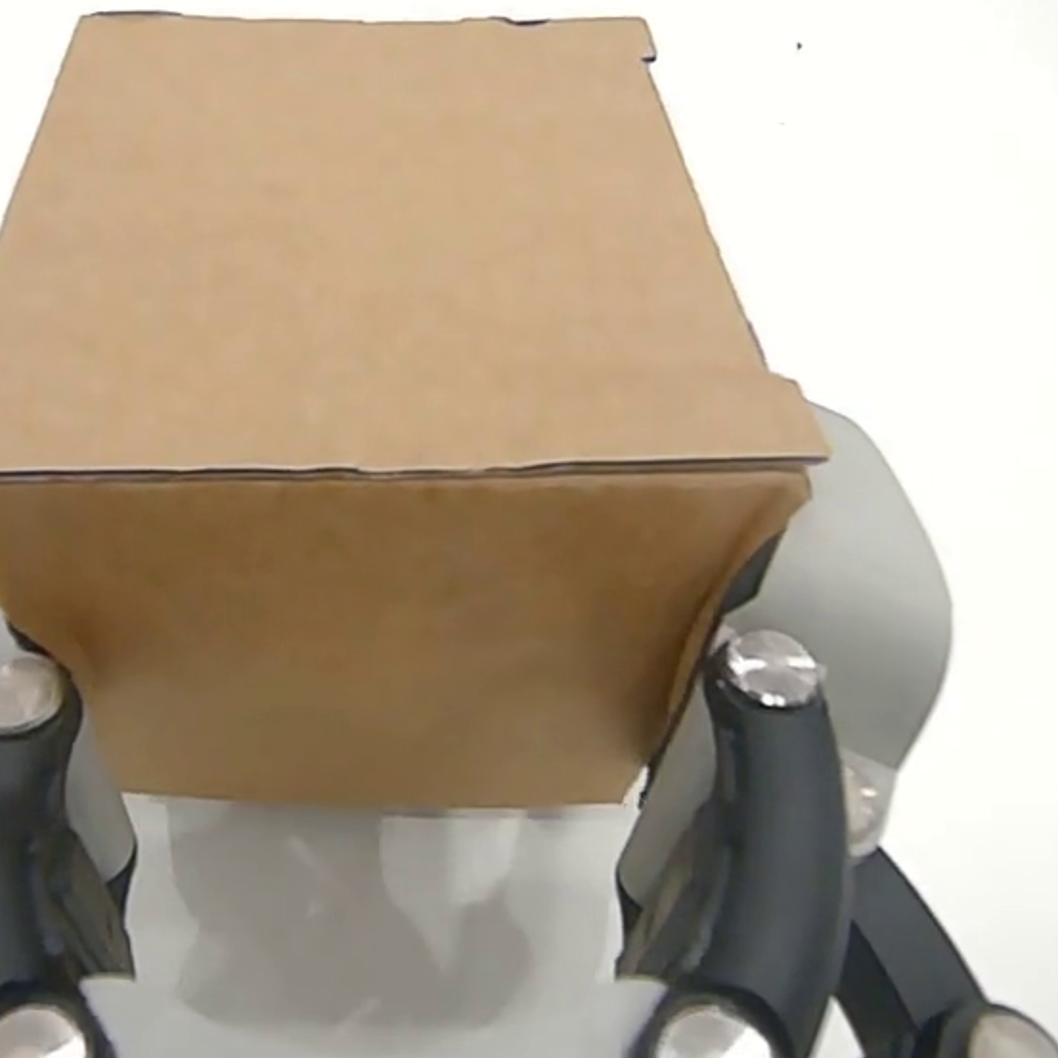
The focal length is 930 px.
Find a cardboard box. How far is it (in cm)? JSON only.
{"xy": [368, 423], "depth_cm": 8.2}
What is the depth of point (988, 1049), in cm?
7.1
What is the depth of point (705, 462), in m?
0.08
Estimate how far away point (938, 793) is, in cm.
16.4
